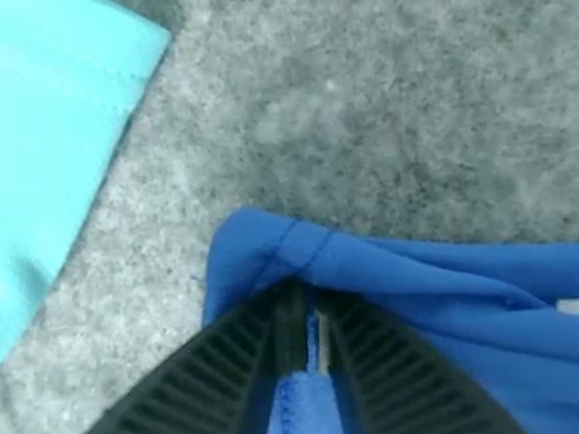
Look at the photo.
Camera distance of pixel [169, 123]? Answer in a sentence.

By my estimate, pixel [169, 123] is 121mm from the camera.

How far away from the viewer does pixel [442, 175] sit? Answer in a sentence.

From the lens, pixel [442, 175] is about 119mm away.

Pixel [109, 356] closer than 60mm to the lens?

no

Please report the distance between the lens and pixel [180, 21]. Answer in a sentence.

From the lens, pixel [180, 21] is about 116mm away.

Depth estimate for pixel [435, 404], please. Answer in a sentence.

In this image, the depth of pixel [435, 404] is roughly 87mm.

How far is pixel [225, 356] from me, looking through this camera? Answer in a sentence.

The depth at pixel [225, 356] is 100mm.

